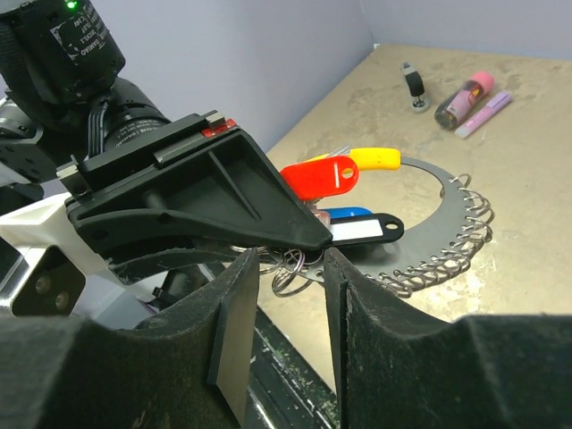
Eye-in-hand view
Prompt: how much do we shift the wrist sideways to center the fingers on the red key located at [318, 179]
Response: 1.5cm to the right

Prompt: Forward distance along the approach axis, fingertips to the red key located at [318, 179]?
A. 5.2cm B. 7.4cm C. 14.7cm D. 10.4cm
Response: A.

